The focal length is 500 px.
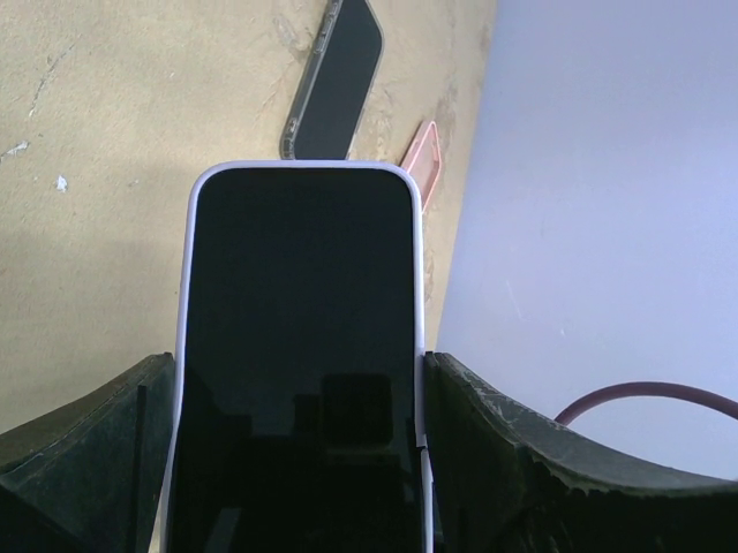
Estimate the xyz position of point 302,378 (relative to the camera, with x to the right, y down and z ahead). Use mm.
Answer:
(-20, 30, 146)

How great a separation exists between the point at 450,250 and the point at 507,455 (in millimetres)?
680

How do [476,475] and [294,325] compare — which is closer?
[476,475]

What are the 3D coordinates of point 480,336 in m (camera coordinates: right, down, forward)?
(0.169, 0.093, 0.776)

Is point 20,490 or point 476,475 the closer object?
point 20,490

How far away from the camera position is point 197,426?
140 mm

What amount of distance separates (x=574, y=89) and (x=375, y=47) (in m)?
0.443

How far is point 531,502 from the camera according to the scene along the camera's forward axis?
0.228 ft

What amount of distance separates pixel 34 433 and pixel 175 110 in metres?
0.206

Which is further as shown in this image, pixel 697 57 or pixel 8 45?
pixel 697 57

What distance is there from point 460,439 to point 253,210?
8.8cm

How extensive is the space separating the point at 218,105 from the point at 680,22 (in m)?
0.684

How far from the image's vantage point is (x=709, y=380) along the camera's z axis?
65.3cm

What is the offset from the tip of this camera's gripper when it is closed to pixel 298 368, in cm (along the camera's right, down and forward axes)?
(-0.2, 0.1, -0.1)

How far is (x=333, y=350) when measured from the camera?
14.8cm

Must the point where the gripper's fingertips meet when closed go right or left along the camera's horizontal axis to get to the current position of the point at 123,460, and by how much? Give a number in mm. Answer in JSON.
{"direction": "left", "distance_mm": 29}

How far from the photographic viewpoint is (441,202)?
0.670 metres

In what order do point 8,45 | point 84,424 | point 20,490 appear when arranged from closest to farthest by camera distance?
point 20,490, point 84,424, point 8,45

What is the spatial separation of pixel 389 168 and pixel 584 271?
637mm

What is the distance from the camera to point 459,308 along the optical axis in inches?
31.05

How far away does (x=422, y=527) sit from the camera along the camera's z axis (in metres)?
0.144

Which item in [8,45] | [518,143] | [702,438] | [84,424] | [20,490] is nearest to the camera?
[20,490]

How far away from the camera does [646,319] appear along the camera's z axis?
68.4 cm

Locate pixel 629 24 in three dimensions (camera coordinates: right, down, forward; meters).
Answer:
(0.357, -0.347, 0.709)

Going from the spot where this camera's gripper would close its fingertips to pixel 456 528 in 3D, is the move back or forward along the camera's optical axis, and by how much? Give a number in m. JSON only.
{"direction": "back", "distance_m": 0.039}

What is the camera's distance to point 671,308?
2.208ft

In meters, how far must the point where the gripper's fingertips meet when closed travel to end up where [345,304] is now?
0.022
